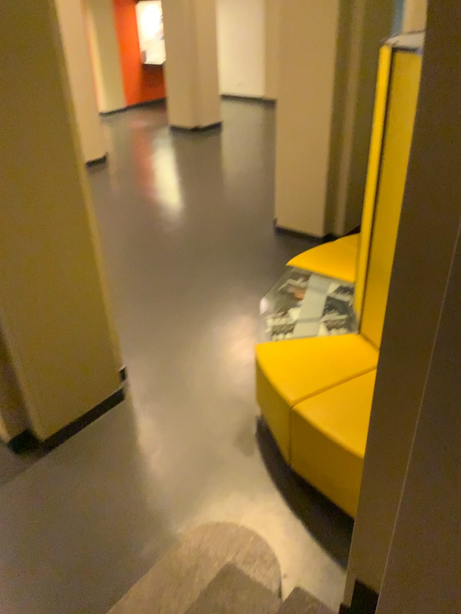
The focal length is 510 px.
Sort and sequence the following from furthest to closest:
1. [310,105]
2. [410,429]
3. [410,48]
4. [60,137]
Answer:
[310,105] → [60,137] → [410,48] → [410,429]

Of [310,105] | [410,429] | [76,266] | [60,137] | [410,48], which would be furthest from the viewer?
[310,105]

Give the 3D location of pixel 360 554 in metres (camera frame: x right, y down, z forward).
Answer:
(0.35, 0.68, 1.38)

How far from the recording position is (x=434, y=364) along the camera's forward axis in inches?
33.6

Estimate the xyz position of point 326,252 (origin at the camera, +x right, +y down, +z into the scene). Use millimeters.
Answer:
(729, -365, 3850)

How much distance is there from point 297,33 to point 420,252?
386cm

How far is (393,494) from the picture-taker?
3.87 feet

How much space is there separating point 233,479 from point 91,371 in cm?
100

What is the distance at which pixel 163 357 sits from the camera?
3596 millimetres

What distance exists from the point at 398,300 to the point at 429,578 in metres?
0.59

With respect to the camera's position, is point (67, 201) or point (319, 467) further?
point (67, 201)

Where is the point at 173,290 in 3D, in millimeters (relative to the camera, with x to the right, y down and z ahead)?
(-486, -87, 4406)

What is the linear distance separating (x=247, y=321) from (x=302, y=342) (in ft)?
3.94

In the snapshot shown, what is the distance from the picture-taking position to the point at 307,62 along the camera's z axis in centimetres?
422

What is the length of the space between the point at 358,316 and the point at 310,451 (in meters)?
0.78

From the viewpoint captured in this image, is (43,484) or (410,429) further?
(43,484)

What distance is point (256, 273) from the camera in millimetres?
4625

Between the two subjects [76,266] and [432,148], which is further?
[76,266]

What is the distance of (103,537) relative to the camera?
7.84ft

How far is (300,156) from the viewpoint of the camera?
462 centimetres

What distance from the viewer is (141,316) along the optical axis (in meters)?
4.06

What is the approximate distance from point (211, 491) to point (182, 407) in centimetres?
66

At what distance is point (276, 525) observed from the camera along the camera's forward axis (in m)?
2.41
